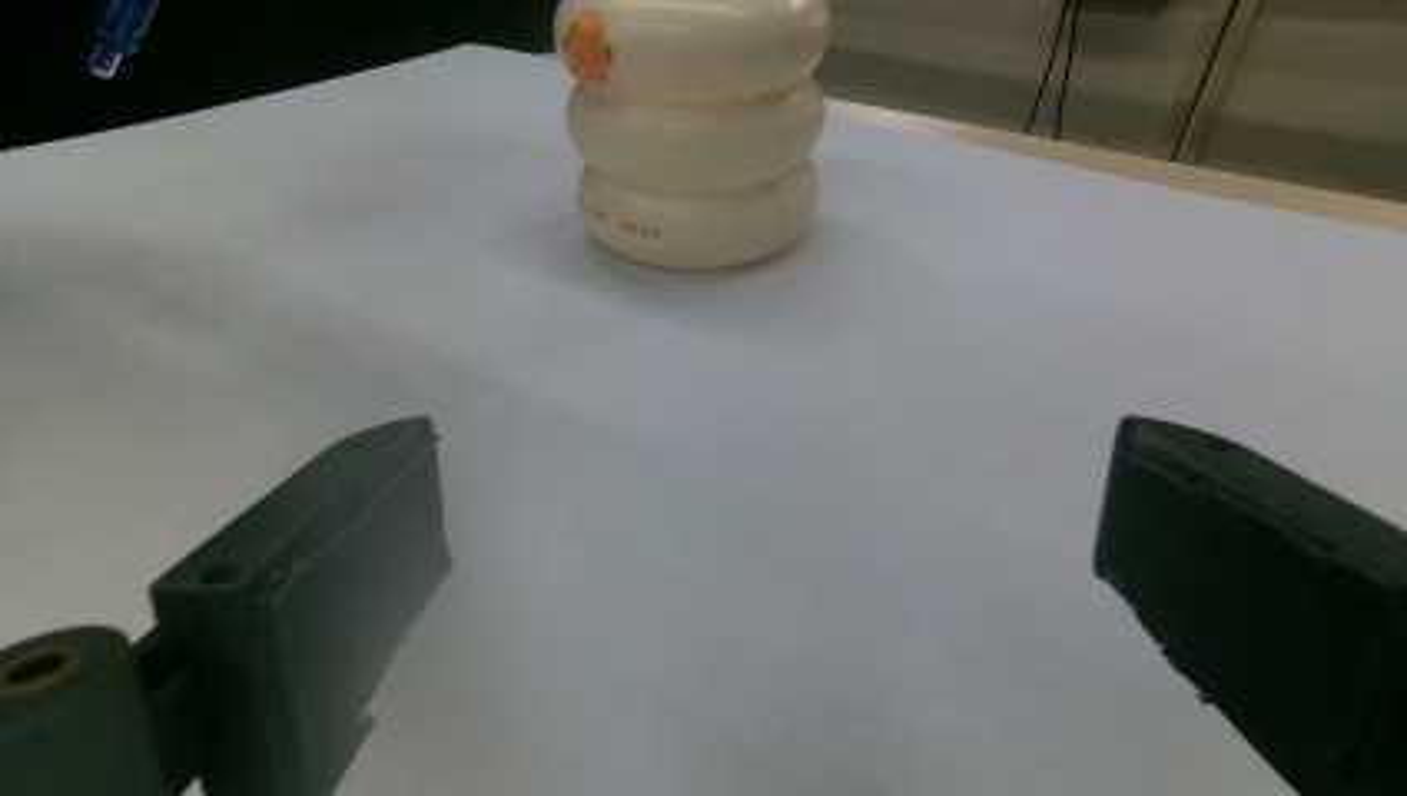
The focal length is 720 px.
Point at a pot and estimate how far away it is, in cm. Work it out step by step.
Position in the image: (698, 140)
Endpoints: (569, 135), (817, 135)
Apparent size = 817 - 569 = 248 px
Real size ≈ 9.4 cm
Distance = focal length × real size / apparent size = 720 × 9.4 / 248 = 27.3 cm
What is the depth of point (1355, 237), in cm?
30.2
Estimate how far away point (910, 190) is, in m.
0.349
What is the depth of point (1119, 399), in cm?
21.8
